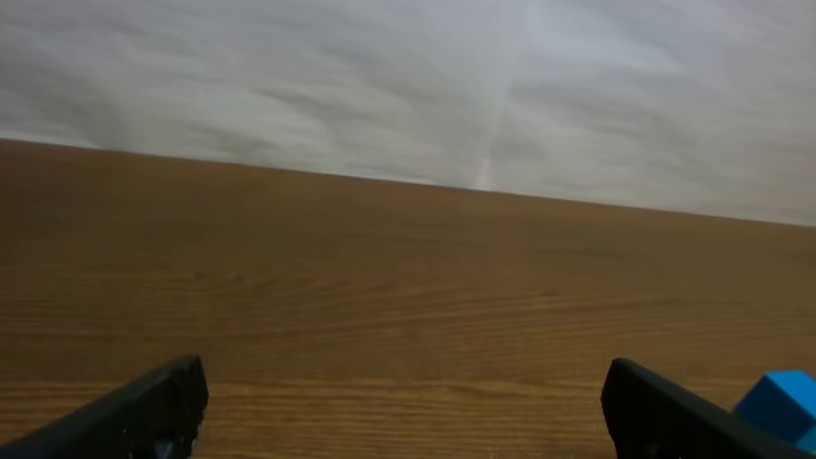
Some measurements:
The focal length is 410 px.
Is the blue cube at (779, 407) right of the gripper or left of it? right
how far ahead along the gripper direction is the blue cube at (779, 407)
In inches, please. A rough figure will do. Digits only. 3
